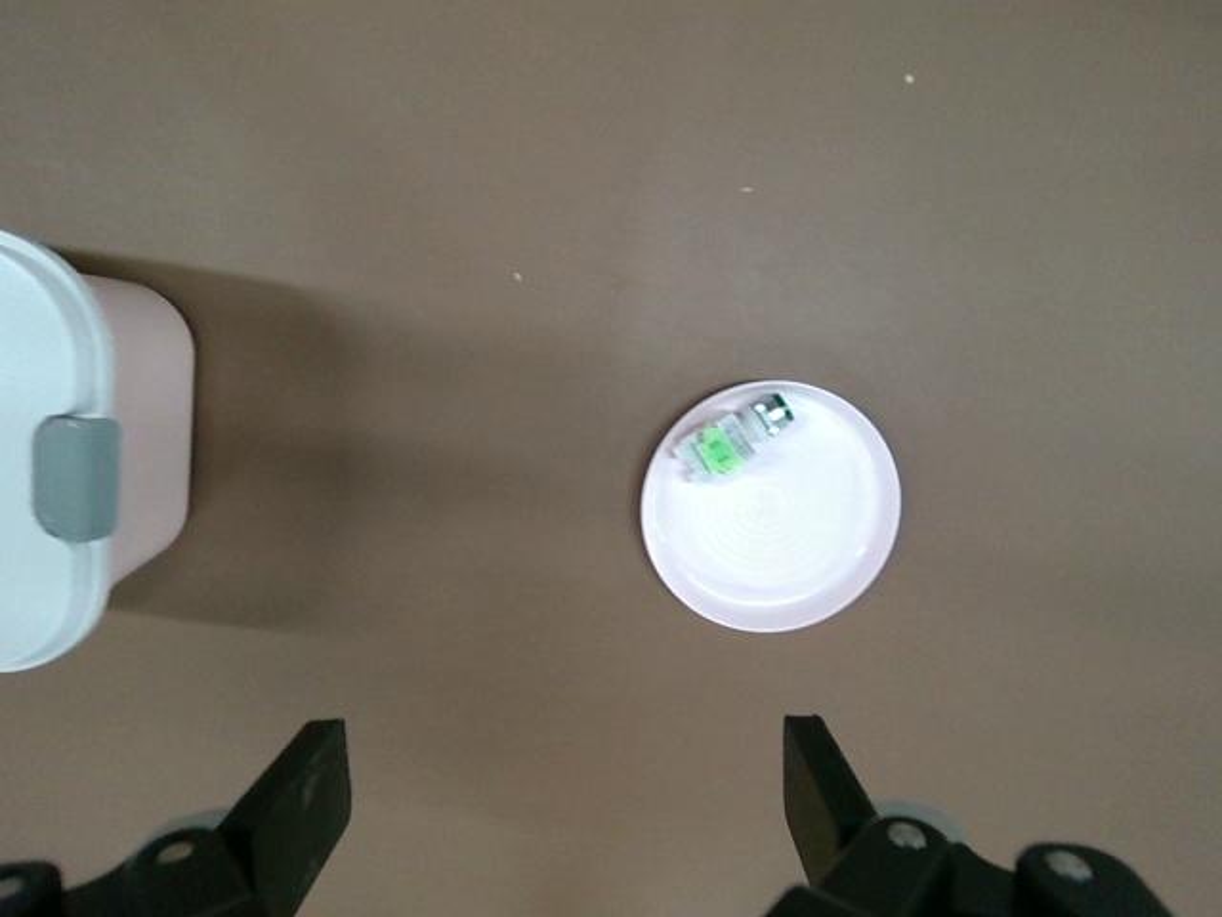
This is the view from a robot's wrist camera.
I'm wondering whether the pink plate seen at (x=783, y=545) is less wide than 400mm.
yes
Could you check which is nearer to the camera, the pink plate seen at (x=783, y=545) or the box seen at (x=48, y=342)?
box
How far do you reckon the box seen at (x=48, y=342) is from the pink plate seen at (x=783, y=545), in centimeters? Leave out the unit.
46
